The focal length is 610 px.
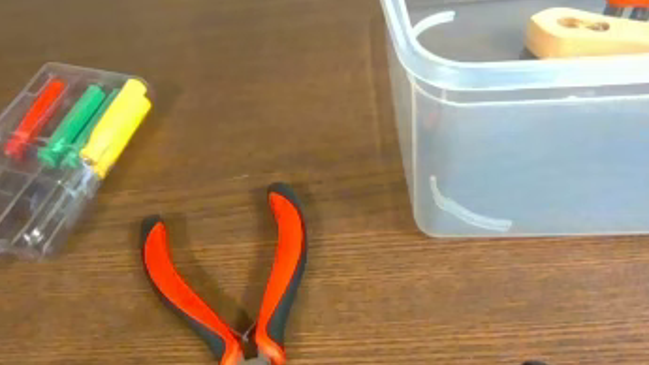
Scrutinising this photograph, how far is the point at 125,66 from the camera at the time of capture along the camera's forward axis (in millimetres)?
350

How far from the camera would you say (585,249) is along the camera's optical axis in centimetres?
25.5

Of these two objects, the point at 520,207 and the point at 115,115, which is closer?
the point at 520,207

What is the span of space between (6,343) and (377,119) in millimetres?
197

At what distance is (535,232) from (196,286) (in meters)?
0.14

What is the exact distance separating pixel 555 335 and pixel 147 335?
0.15 m

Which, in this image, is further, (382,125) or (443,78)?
(382,125)

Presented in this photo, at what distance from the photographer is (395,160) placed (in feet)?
0.95

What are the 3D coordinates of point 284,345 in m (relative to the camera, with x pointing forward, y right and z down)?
(0.232, -0.016, 0.061)

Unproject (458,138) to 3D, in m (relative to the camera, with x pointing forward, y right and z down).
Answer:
(0.206, 0.041, -0.014)

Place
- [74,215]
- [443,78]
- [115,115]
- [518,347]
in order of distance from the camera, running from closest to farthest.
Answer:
[443,78], [518,347], [74,215], [115,115]

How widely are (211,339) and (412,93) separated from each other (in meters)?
0.12

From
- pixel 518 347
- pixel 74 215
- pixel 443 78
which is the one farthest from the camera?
pixel 74 215

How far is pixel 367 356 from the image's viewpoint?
0.751 ft

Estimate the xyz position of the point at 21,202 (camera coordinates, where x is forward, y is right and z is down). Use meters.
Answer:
(0.277, -0.147, 0.010)

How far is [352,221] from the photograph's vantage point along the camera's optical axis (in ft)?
0.88

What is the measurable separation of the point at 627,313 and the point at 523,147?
76 millimetres

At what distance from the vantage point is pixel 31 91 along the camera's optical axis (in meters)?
0.32

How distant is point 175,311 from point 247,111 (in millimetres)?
121

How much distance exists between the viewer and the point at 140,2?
393 millimetres

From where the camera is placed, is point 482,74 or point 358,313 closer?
point 482,74

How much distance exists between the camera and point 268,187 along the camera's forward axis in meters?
0.28

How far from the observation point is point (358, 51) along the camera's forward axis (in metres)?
0.34
